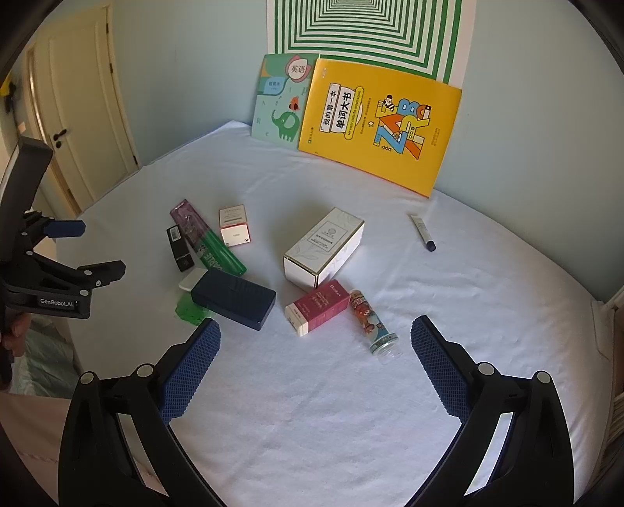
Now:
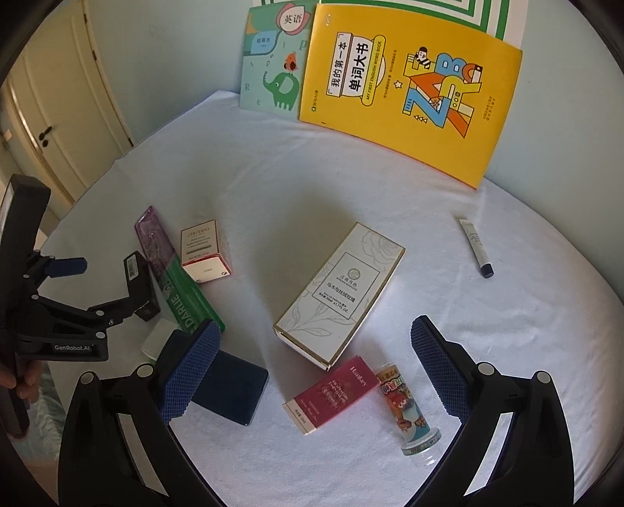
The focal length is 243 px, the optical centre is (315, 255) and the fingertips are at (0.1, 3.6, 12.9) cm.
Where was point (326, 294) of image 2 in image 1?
[315, 239]
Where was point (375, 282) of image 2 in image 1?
[345, 235]
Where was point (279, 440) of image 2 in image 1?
[279, 345]
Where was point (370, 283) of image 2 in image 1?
[341, 235]
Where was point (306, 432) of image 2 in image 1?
[300, 328]
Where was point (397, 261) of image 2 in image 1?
[359, 226]
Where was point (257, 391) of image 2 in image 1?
[267, 305]
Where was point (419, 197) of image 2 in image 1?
[382, 202]
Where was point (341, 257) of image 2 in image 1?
[324, 223]
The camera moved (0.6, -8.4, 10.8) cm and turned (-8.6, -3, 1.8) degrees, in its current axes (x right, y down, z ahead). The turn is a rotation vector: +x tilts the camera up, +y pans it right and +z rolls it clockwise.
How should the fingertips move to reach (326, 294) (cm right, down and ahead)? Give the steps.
In image 1: (315, 239)
Lens distortion: small
Without the rotation = (315, 239) rotated by (8.6, 3, -1.8) degrees = (327, 201)
Disparity in y = 201 - 294 = -93 px
Pixels from centre = 201 - 255 = -54 px
Depth = (focal length · move down - pixels from centre · move ahead) / disparity = (243 · (-8.4) - (-54) · 10.8) / (-93) = (-2041.2 - (-583.2)) / (-93) = -1458 / (-93) = 15.7 cm
Right of the camera = (x - centre x) · depth / focal length = (326 - 315) · 15.7 / 243 = 0.7 cm
Down from the camera = (y - centre y) · depth / focal length = (294 - 255) · 15.7 / 243 = 2.5 cm
Offset = (right, down, depth) - fingertips = (0.7, 2.5, 15.7) - (0.1, 3.6, 12.9) = (0.6, -1.1, 2.8) cm
Between the fingers? no
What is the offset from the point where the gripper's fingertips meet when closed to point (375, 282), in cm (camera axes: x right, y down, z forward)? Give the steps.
In image 1: (345, 235)
Lens distortion: small
Without the rotation = (345, 235) rotated by (8.6, 3, -1.8) degrees = (358, 196)
Disparity in y = 196 - 282 = -86 px
Pixels from centre = 196 - 255 = -59 px
Depth = (focal length · move down - pixels from centre · move ahead) / disparity = (243 · (-8.4) - (-59) · 10.8) / (-86) = (-2041.2 - (-637.2)) / (-86) = -1404 / (-86) = 16.3 cm
Right of the camera = (x - centre x) · depth / focal length = (375 - 315) · 16.3 / 243 = 4.0 cm
Down from the camera = (y - centre y) · depth / focal length = (282 - 255) · 16.3 / 243 = 1.8 cm
Offset = (right, down, depth) - fingertips = (4.0, 1.8, 16.3) - (0.1, 3.6, 12.9) = (3.9, -1.8, 3.4) cm
Between the fingers? no
